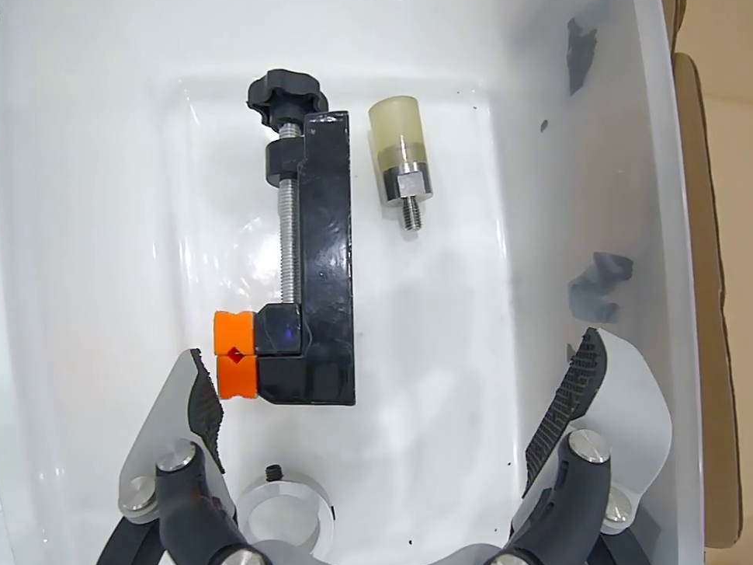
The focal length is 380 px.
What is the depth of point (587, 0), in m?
0.14
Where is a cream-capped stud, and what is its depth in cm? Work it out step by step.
Location: (400, 152)
Edge pixels: (389, 97), (411, 229)
Size in pixels = √((411 - 389)² + (229 - 97)²) = 134 px
Physical size ≈ 6.5 cm
Depth = focal length · physical size / size in pixels = 380 · 6.5 / 134 = 18.4 cm
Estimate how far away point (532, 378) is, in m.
0.21
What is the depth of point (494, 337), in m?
0.21
